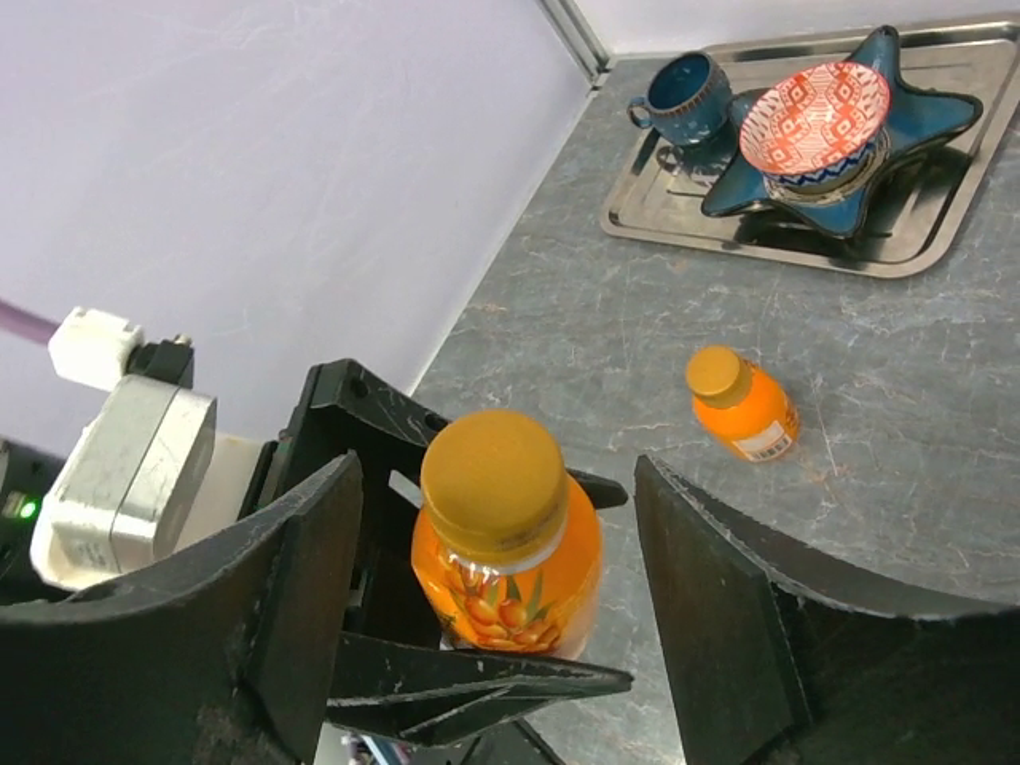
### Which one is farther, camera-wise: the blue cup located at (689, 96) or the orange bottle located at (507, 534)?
the blue cup

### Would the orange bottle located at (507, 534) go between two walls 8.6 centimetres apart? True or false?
true

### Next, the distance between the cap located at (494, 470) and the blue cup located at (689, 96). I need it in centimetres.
about 63.6 centimetres

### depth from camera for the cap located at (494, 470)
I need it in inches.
about 6.6 inches

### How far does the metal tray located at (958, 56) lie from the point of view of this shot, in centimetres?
about 53.9 centimetres

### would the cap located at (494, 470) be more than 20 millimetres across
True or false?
true

